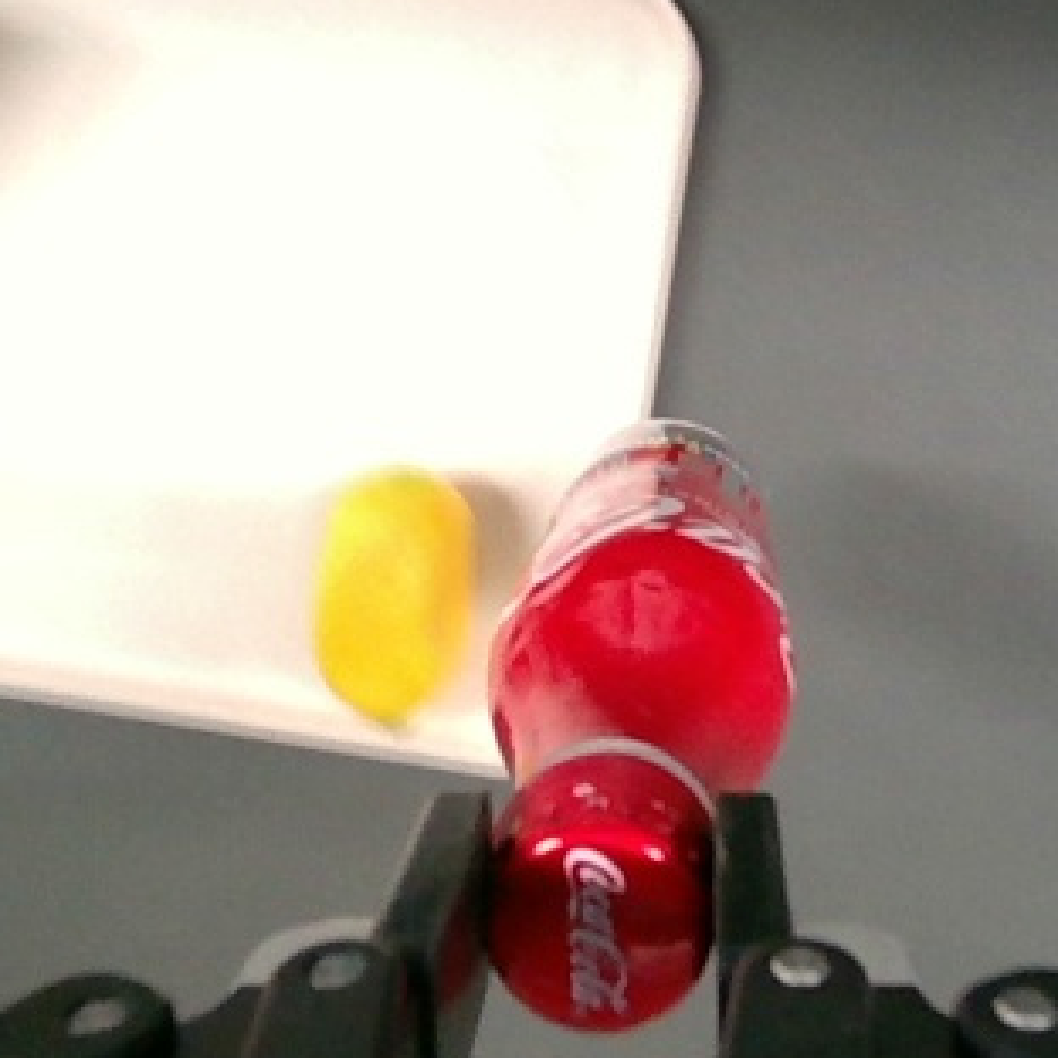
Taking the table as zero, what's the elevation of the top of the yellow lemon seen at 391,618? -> 1.9 inches
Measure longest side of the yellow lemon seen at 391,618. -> 3.1 inches
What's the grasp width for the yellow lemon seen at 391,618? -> 1.9 inches
